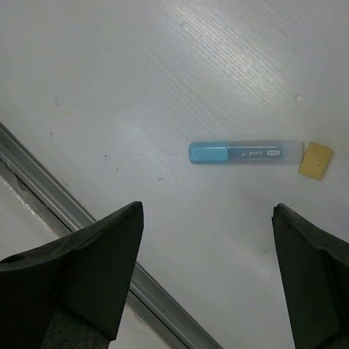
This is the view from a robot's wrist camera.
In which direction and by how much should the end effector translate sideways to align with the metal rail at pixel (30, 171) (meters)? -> left by 0.255
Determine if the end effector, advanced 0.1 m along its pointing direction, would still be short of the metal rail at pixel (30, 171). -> Yes
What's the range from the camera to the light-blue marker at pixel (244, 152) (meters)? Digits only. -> 0.290
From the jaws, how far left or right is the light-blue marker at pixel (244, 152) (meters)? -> right by 0.032
